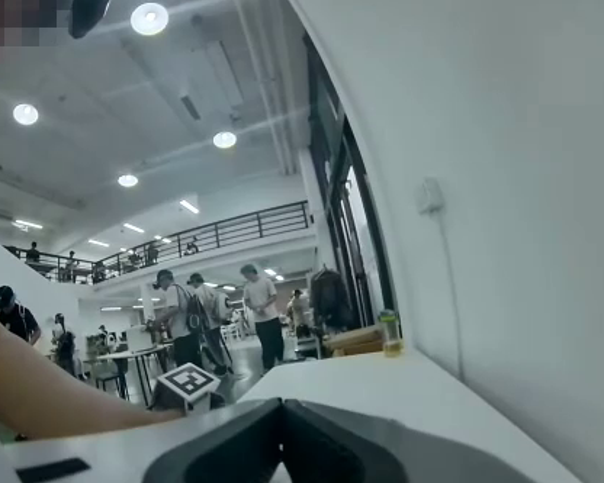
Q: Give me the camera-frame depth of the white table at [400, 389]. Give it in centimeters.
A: I'd say 47.0 centimeters.
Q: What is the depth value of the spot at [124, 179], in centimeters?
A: 497.7 centimeters.
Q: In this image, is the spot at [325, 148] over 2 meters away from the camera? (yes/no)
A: Yes.
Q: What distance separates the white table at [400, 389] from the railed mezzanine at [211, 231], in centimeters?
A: I get 631.3 centimeters.
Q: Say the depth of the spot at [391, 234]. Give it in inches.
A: I'd say 36.2 inches.
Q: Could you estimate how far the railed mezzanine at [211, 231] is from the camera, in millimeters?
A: Looks like 6057 millimeters.
